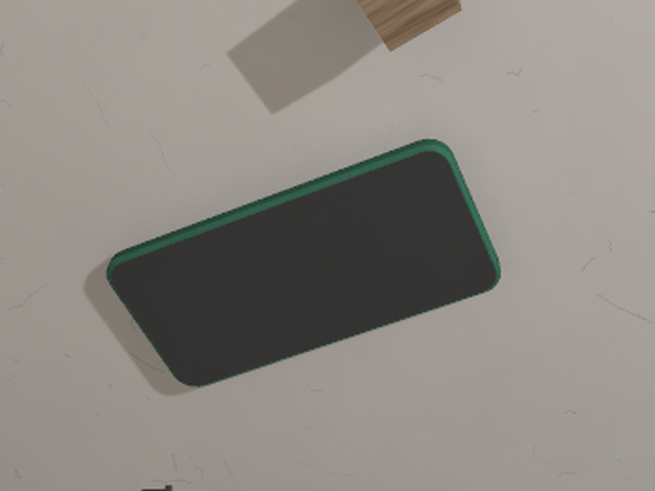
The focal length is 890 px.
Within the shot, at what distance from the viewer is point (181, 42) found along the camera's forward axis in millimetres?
317

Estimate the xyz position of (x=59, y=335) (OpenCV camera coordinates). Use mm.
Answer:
(-113, 38, 392)

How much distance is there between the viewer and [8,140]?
0.343m

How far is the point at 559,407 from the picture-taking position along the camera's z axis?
395mm

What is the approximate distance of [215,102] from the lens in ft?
1.076

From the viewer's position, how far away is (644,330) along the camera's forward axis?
369mm

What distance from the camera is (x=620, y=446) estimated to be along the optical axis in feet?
1.329

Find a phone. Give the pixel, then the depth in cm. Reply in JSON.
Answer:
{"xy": [309, 266], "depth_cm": 35.4}

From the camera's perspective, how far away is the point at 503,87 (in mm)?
316

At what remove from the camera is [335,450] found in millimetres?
418
